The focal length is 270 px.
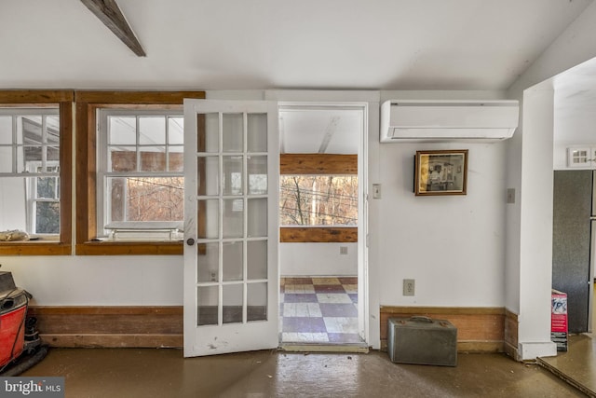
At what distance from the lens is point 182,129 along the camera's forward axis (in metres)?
2.54

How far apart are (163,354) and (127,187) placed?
1429 millimetres

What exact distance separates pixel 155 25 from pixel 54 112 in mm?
1381

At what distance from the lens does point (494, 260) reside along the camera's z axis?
2268mm

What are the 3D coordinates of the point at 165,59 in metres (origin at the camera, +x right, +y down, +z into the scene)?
(-0.97, -1.03, 1.99)

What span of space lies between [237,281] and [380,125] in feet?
5.71

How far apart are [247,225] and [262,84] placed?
1153mm

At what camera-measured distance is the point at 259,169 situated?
2240 mm

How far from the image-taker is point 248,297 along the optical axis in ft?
7.34

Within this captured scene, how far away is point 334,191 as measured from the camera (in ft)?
15.6

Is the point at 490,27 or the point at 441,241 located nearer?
the point at 490,27

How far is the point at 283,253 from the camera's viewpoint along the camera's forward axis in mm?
4352

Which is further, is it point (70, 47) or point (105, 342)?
point (105, 342)

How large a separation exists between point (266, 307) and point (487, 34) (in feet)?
8.27

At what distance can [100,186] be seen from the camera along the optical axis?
232 cm

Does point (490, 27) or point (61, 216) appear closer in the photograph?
point (490, 27)

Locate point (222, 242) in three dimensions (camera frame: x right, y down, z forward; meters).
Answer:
(-0.61, 0.35, 2.19)

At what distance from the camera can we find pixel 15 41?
6.10 feet

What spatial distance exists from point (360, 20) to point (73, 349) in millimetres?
3302

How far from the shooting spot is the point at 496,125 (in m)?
2.00

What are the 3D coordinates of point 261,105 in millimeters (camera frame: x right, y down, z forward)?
(-297, -752, 2191)
